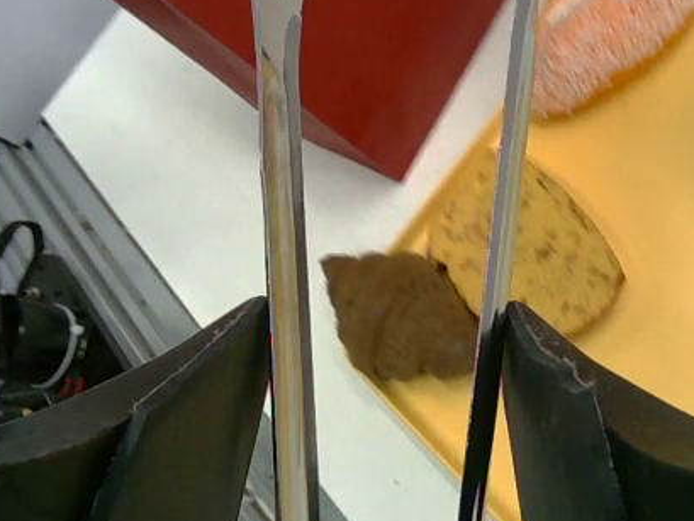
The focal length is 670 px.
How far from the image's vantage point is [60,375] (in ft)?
1.735

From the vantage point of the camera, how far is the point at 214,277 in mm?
503

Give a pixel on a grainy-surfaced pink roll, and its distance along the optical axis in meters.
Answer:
(608, 22), 0.329 meters

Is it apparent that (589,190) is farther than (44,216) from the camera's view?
No

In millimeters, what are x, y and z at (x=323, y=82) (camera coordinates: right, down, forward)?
(-12, -94, 350)

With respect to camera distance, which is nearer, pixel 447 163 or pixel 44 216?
pixel 447 163

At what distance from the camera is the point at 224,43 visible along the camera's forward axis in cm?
30.4

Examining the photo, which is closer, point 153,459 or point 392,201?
point 153,459

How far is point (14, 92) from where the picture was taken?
72.1cm

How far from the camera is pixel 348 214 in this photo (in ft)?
1.476

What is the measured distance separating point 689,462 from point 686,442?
0.042 feet

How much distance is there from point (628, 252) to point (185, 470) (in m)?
0.294

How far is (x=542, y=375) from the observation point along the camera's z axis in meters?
0.104

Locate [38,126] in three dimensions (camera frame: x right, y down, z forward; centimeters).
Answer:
(-32.7, -14.3, 73.4)

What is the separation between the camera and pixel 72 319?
0.543 meters

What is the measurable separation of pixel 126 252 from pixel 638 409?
54.1 centimetres

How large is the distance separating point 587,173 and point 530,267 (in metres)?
0.069

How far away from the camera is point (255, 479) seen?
1.447 ft
